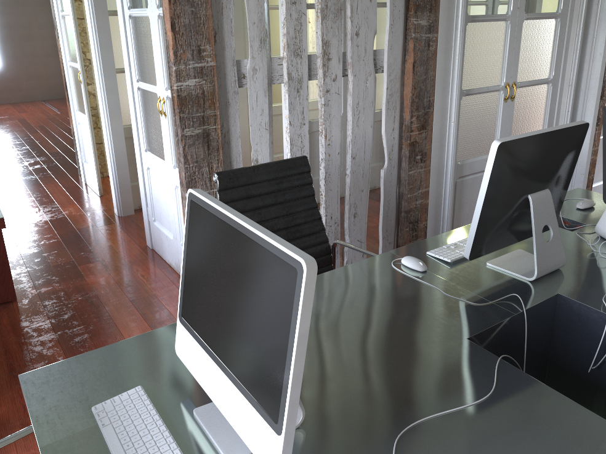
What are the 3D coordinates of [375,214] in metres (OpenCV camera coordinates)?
(0.60, -0.10, 4.45)

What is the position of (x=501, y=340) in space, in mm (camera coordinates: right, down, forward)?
(581, 331, 1613)

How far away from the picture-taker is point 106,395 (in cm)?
132

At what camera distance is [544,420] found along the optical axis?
1215mm

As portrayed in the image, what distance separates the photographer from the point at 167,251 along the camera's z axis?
142 inches

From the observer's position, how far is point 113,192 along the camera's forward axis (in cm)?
447

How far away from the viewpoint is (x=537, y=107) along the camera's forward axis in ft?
11.8

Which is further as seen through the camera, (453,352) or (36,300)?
(36,300)

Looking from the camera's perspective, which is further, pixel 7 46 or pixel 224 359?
pixel 7 46

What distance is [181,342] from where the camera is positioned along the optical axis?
1316 mm

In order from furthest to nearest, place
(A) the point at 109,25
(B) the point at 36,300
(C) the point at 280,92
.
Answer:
(C) the point at 280,92 → (A) the point at 109,25 → (B) the point at 36,300

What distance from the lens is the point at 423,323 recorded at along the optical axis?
1.58 m

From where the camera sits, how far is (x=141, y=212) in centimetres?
461

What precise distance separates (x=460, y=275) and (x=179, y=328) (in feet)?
3.23

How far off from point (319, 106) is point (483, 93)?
1.22 meters

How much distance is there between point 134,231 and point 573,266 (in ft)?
10.6

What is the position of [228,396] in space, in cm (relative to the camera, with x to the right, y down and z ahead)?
(-15, 34, 112)

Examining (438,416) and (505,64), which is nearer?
(438,416)

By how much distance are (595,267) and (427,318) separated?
0.72m

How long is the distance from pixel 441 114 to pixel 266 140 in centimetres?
110

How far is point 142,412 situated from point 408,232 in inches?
85.1

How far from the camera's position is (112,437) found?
118 cm

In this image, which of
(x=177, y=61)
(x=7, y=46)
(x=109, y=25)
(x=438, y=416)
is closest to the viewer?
(x=438, y=416)
